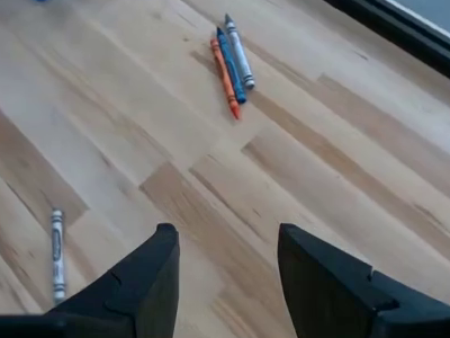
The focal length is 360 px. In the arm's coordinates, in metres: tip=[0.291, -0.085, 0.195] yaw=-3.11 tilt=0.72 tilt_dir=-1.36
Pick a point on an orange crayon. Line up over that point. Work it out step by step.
Orange crayon: pixel (213, 41)
Spot straight below the gripper: (249, 284)
Offset right in the picture ≈ -0.027 m
Offset up in the picture ≈ 0.240 m
Picture right, in the arm's axes = (cos(yaw), sin(yaw)) = (cos(-3.11), sin(-3.11)) = (-1.000, -0.032)
Picture up, in the arm's axes = (-sin(yaw), cos(yaw)) = (0.032, -1.000)
Move = offset right × picture right + offset up × picture up = -0.027 × (-1.000, -0.032) + 0.240 × (0.032, -1.000) = (0.035, -0.239) m
Target = tip + move = (0.291, -0.085) + (0.035, -0.239) = (0.326, -0.324) m
Length of the move = √(0.035² + (-0.239)²) = 0.242 m
Lined up before moving (within 0.02 m)? 0.242 ≥ 0.02, so no
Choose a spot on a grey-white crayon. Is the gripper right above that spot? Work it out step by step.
Grey-white crayon: pixel (243, 65)
Spot straight below the gripper: (249, 284)
Offset right in the picture ≈ 0.003 m
Offset up in the picture ≈ 0.206 m
Picture right, in the arm's axes = (cos(yaw), sin(yaw)) = (cos(-3.11), sin(-3.11)) = (-1.000, -0.032)
Picture up, in the arm's axes = (-sin(yaw), cos(yaw)) = (0.032, -1.000)
Move = offset right × picture right + offset up × picture up = 0.003 × (-1.000, -0.032) + 0.206 × (0.032, -1.000) = (0.004, -0.206) m
Target = tip + move = (0.291, -0.085) + (0.004, -0.206) = (0.295, -0.291) m
Length of the move = √(0.004² + (-0.206)²) = 0.206 m
Lined up (within 0.02 m)? 0.206 ≥ 0.02, so no
